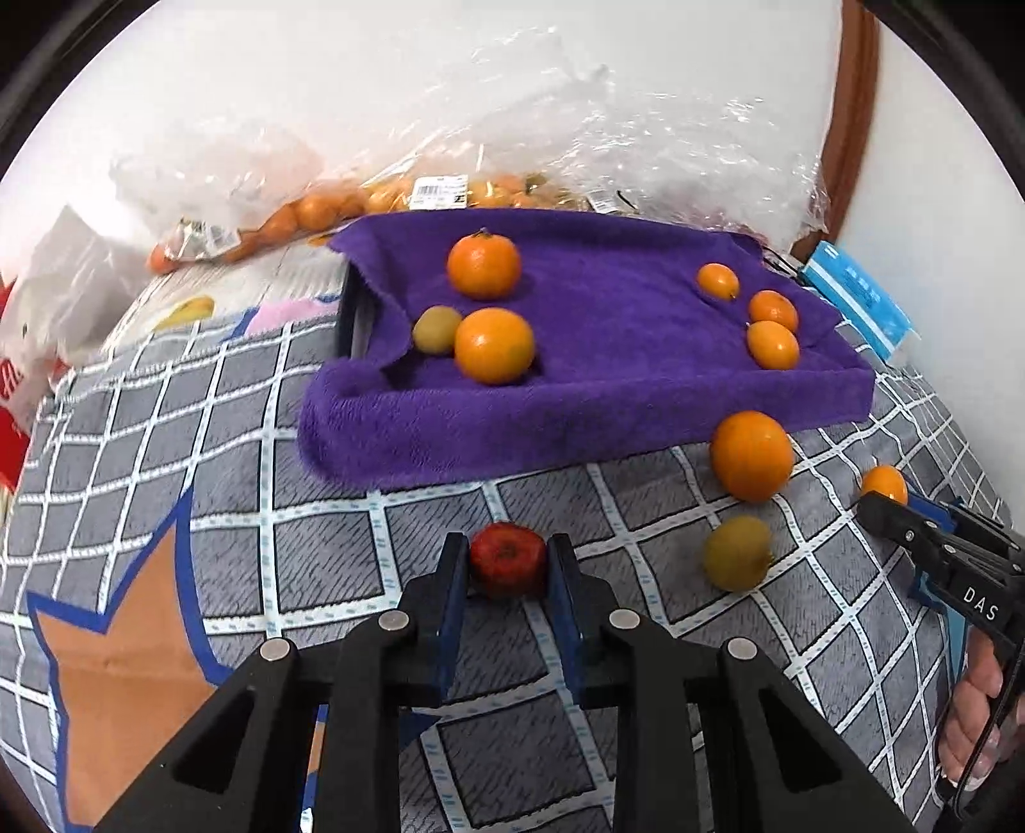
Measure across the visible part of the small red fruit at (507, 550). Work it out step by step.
Real size ~ 2.2 cm
Edge pixels: (506, 596), (509, 522)
Apparent size = sqrt((509 - 506)**2 + (596 - 522)**2) = 74 px
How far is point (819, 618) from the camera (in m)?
0.110
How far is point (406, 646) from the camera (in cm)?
7.2
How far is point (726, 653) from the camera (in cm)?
6.3
